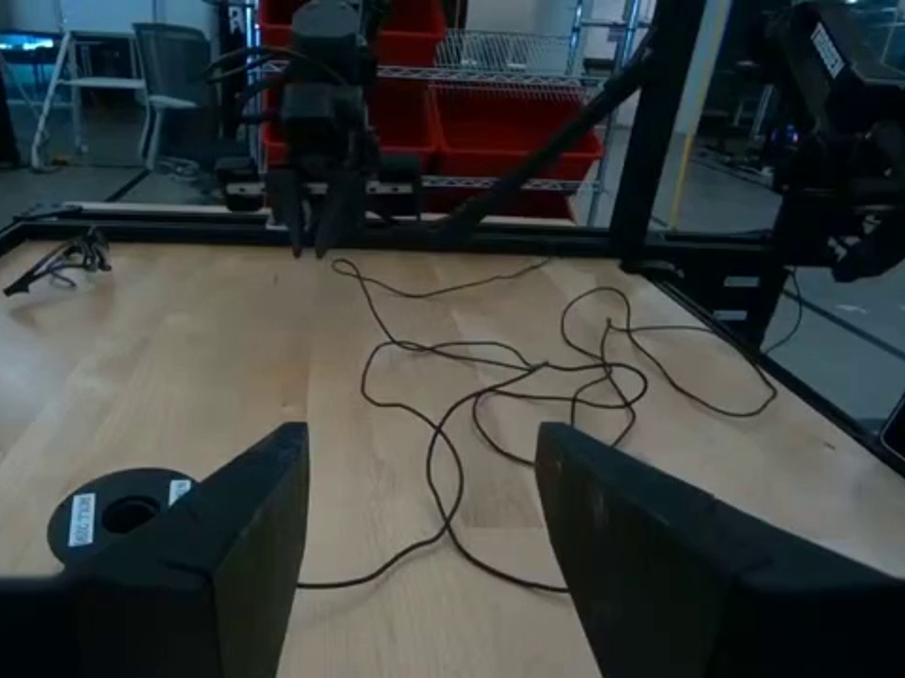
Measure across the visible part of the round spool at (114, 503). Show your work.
Actual span ≈ 6.1 cm
Edge pixels: (49, 543), (169, 471)
Span in pixels = sqrt((169 - 49)^2 + (543 - 471)^2) = 140 px
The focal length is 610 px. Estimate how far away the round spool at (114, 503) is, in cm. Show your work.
Depth = focal length * actual span / span in pixels = 610 * 6.1 / 140 = 26.6 cm
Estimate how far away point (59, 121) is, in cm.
420.7
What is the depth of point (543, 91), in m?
1.920
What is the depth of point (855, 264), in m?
0.706
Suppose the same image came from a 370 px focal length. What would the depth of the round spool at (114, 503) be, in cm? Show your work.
Depth = focal length * actual span / span in pixels = 370 * 6.1 / 140 = 16.1 cm
